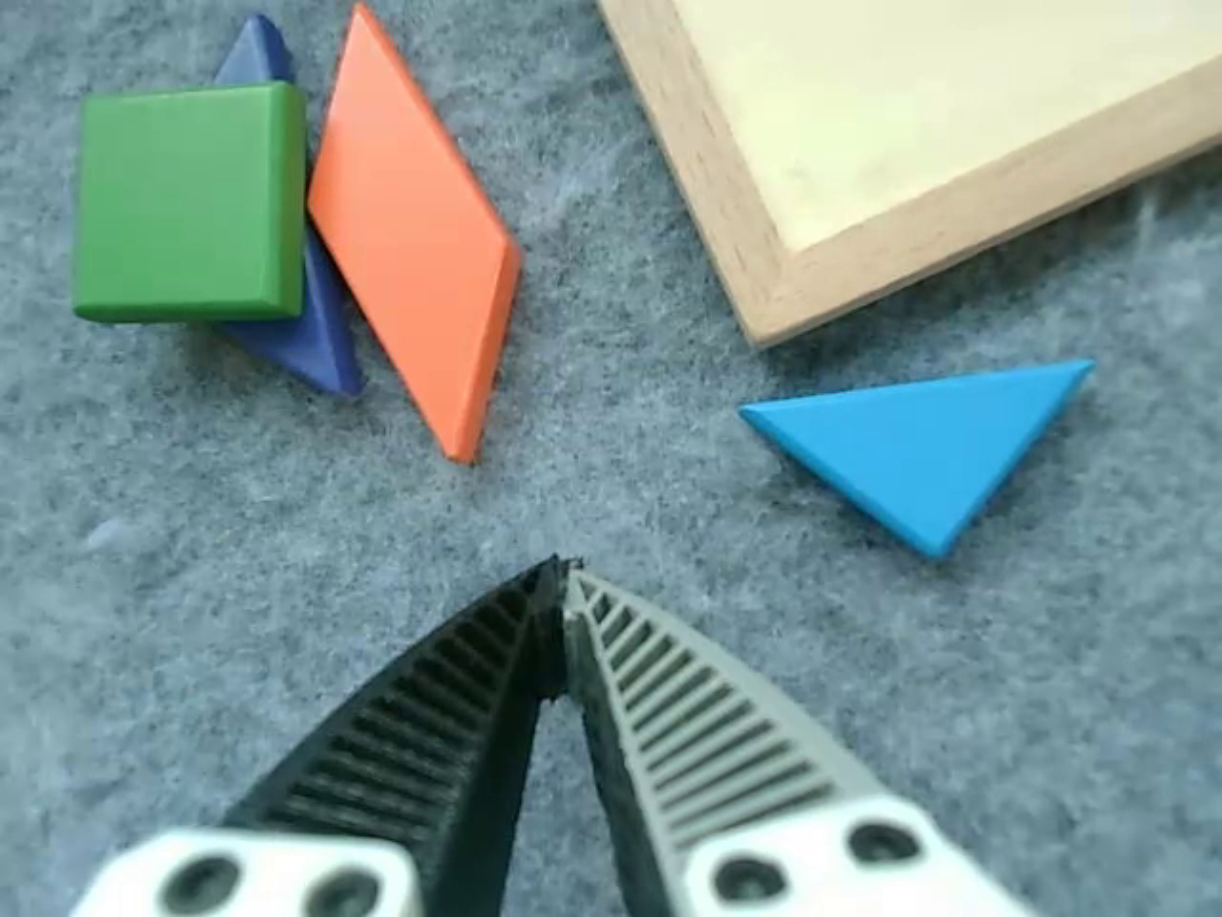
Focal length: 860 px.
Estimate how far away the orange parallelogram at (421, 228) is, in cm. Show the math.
True size ≈ 2.5 cm
Edges: (343, 273), (484, 193)
Size in the image = sqrt((484 - 343)^2 + (273 - 193)^2) = 162 px
Depth = focal length * true size / size in the image = 860 * 2.5 / 162 = 13.3 cm
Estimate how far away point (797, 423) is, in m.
0.117
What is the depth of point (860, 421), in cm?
11.4
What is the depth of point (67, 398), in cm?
14.8
